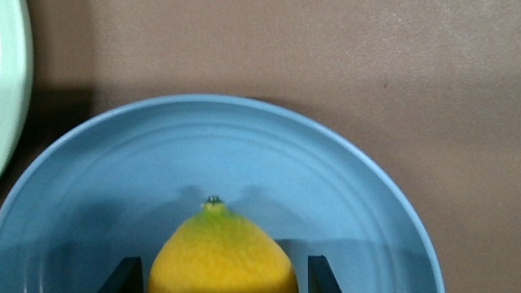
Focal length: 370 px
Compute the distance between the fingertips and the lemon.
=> Something like 4.7 cm.
